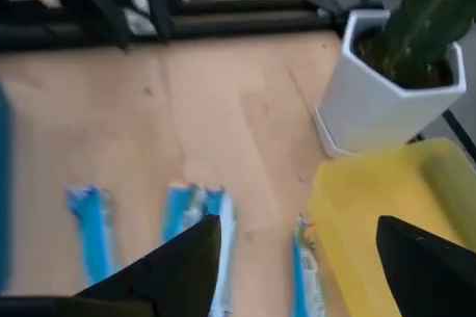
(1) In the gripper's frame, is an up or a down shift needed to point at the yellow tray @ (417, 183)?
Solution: down
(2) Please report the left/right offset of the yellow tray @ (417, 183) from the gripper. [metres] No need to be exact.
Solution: right: 0.18 m
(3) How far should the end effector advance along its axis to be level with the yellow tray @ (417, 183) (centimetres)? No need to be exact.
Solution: about 30 cm
